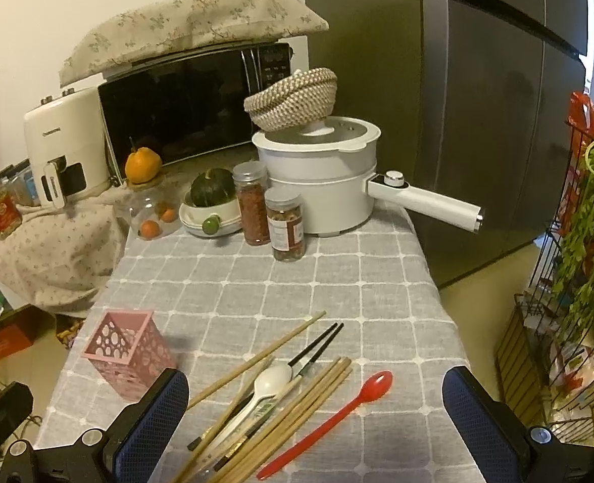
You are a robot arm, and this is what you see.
Need depth of the red spoon located at (330,424) from the camera. (Unit: centimetres) No need to be exact. Answer in JSON. -> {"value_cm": 28}
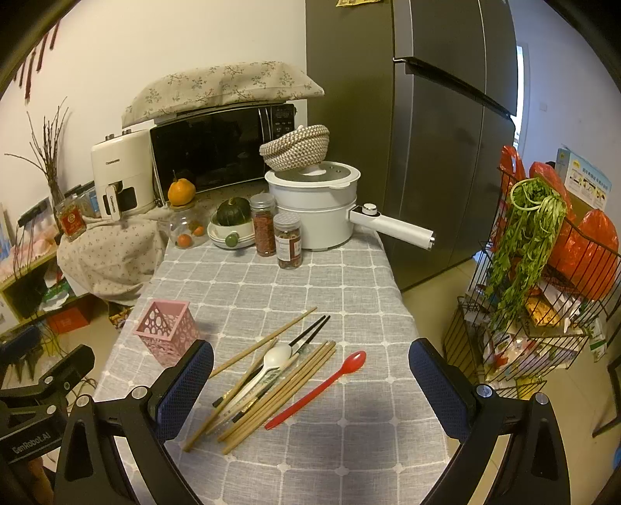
Need depth of the slim red plastic spoon located at (316,390) from the camera. (Unit: centimetres) No need to be exact. Answer in JSON. -> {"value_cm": 31}
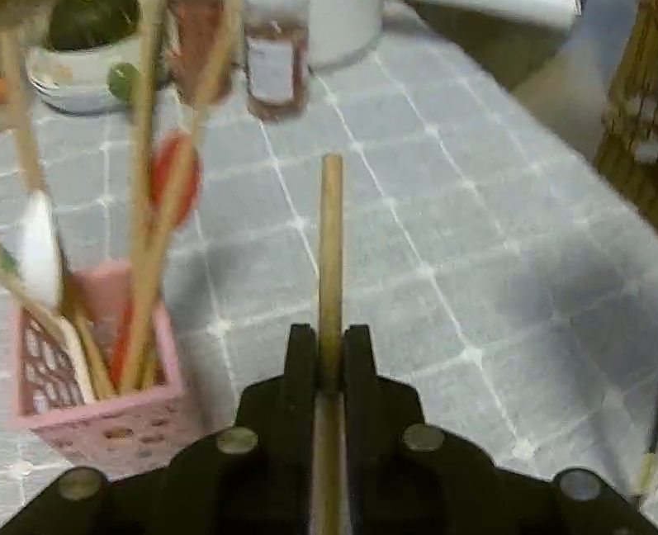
Need depth of the white grid located at (433,223) from the camera. (Unit: centimetres) No need to be exact. Answer in JSON. -> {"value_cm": 37}
